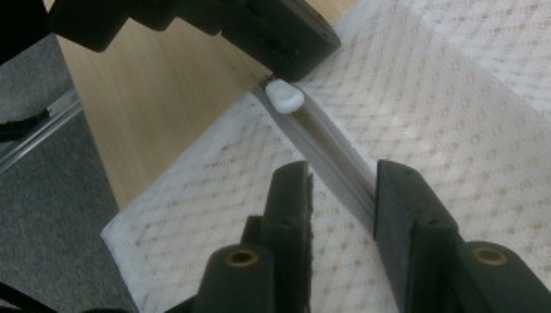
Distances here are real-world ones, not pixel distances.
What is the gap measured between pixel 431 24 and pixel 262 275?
0.375 feet

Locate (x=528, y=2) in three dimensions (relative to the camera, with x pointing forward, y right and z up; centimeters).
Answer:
(13.0, 8.6, 5.3)

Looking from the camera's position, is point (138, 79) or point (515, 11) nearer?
point (515, 11)

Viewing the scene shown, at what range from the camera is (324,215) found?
0.136m

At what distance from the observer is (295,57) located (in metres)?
0.145

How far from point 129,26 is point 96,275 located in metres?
0.831

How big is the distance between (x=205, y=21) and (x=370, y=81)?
62 mm

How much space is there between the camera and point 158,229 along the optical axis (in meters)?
0.153

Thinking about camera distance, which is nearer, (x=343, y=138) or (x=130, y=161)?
(x=343, y=138)

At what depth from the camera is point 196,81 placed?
0.182 meters

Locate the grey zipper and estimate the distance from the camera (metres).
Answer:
(335, 158), 0.142 metres

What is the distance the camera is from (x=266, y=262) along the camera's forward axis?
69mm

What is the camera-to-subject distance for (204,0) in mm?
116

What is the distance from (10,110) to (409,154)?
1316mm

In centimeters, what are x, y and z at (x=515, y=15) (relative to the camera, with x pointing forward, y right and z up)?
(13.0, 8.2, 4.8)

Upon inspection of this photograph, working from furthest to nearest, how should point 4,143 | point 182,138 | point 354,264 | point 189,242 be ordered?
1. point 4,143
2. point 182,138
3. point 189,242
4. point 354,264

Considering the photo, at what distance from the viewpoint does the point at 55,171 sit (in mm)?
1049

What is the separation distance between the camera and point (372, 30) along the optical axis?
0.488 ft
